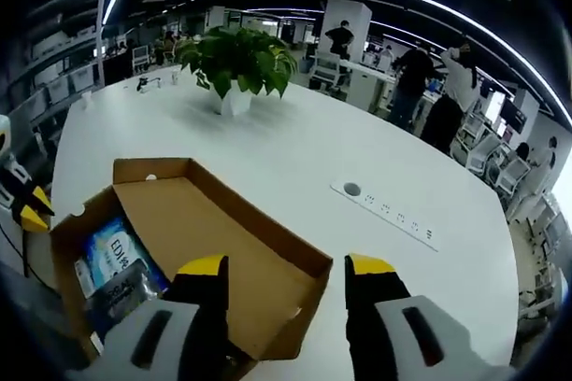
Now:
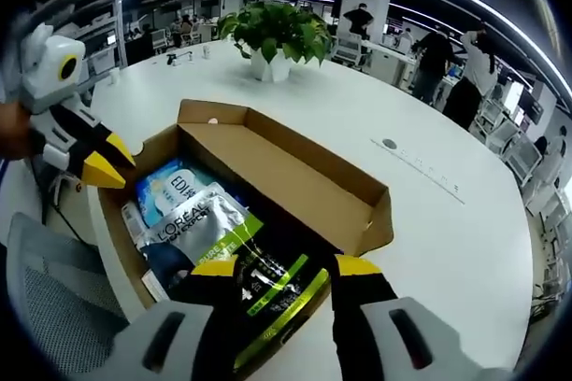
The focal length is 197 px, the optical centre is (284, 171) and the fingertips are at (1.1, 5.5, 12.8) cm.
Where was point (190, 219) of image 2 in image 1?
[119, 293]
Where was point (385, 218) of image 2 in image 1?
[314, 309]
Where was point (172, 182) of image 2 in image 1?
[112, 245]
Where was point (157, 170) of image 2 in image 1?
[102, 227]
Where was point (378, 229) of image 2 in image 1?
[299, 326]
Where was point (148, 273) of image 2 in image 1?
[93, 333]
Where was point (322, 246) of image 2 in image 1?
[228, 344]
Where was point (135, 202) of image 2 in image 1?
[84, 258]
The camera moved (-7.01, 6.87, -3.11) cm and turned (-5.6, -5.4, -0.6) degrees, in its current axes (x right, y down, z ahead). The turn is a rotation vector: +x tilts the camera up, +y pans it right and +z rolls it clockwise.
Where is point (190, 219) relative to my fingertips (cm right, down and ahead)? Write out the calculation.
In image 1: (119, 293)
Lens distortion: too large to triangulate
Estimated depth: about 18.4 cm
Right of the camera: about -9.8 cm
Down from the camera: about 5.1 cm
From the fingertips = (right, down, depth) - fingertips = (-9.8, 5.1, 18.4) - (1.1, 5.5, 12.8) = (-10.9, -0.4, 5.6) cm
Would the fingertips close on that exact spot? no
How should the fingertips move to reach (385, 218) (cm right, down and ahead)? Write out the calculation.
In image 1: (314, 309)
Lens distortion: too large to triangulate
Estimated depth: about 18.0 cm
Right of the camera: about 10.4 cm
Down from the camera: about 4.9 cm
From the fingertips = (right, down, depth) - fingertips = (10.4, 4.9, 18.0) - (1.1, 5.5, 12.8) = (9.3, -0.6, 5.2) cm
Would the fingertips close on that exact spot? no
